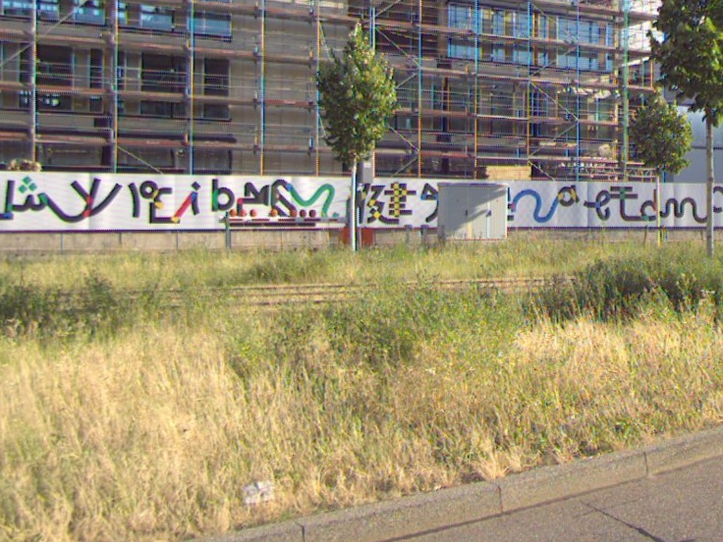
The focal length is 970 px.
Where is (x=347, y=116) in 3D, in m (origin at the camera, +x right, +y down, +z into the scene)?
(-0.33, -3.96, 26.00)

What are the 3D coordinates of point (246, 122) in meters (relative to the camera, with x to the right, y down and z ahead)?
(-5.26, -6.69, 46.19)

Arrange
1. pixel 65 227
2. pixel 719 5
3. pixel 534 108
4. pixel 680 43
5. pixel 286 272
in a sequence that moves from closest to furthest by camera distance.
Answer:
pixel 719 5
pixel 680 43
pixel 286 272
pixel 65 227
pixel 534 108

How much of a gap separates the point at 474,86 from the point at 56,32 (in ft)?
66.7

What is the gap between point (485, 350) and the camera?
23.9 ft

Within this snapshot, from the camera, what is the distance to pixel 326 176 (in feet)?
133

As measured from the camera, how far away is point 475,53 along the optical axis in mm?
50015

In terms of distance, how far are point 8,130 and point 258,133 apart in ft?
34.3

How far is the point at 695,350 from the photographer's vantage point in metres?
7.57

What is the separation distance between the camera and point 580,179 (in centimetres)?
4330

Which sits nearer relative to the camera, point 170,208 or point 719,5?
point 719,5

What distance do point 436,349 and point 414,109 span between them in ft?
142

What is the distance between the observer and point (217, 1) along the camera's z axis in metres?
44.2

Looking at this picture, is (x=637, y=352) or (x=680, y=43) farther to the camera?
(x=680, y=43)

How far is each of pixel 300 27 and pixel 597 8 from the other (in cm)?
1742

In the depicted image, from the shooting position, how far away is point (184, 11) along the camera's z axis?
44580 millimetres

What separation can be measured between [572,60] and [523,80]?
9.28 ft

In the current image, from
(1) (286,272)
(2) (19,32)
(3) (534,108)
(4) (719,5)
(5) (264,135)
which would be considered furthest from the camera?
(3) (534,108)

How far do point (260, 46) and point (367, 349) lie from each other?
126 ft

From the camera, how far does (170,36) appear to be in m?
44.7

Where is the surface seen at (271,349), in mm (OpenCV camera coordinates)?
(-667, 576, 7802)

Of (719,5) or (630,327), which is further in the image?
(719,5)

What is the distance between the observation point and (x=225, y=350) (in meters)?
7.77
